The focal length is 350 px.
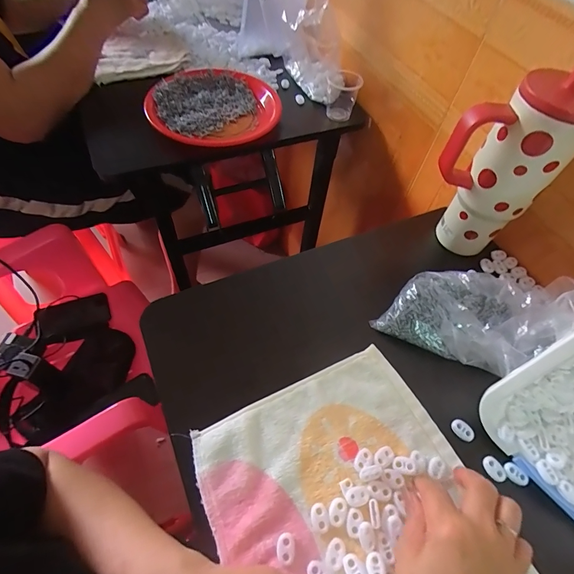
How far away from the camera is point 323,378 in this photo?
1.227 ft

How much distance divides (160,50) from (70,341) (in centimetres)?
70.4

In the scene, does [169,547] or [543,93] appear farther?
[543,93]

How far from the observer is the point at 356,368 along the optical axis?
38.8 centimetres

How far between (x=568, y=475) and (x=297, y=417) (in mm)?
258

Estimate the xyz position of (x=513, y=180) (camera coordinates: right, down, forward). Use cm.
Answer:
(24.9, -11.7, 38.2)

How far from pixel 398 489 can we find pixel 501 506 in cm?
8.3

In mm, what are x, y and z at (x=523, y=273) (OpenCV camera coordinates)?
(331, -19, 487)

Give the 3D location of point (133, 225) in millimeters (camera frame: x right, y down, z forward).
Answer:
(-633, -251, 1429)

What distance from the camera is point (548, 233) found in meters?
0.529

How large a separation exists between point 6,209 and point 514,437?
95.9 centimetres

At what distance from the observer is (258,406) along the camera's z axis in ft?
1.162

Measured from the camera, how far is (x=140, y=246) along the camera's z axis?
57.98 inches

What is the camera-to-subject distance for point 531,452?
0.336m

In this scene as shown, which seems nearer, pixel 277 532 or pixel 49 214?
pixel 277 532

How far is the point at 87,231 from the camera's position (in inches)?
37.33

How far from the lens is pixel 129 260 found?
148.7 centimetres

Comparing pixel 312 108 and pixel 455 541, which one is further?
pixel 312 108

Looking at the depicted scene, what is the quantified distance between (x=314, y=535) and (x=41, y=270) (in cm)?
83.6

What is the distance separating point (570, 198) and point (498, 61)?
0.201m

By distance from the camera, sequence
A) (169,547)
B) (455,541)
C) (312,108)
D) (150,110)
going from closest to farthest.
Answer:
(455,541) < (169,547) < (150,110) < (312,108)

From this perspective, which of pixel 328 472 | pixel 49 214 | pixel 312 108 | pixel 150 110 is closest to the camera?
pixel 328 472

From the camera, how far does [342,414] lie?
1.177ft
